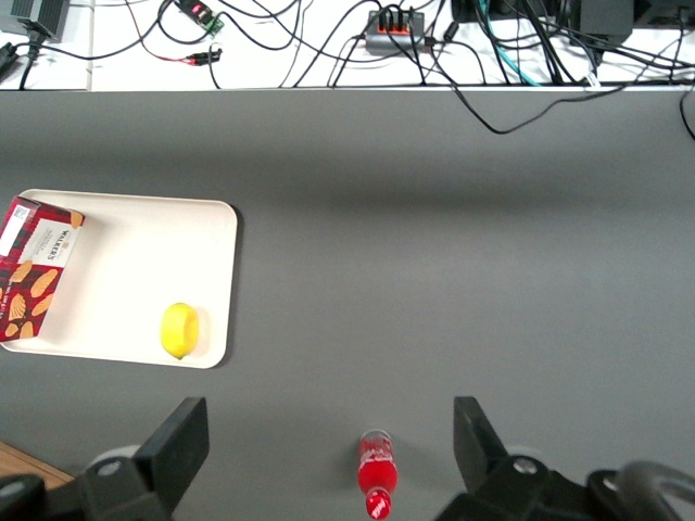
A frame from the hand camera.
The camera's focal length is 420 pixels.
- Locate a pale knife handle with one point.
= Not in view.
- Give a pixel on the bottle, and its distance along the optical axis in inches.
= x=377, y=478, 19.3 inches
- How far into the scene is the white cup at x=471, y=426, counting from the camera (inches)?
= Not visible.
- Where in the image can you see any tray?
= x=121, y=282
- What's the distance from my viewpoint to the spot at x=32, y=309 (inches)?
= 25.4
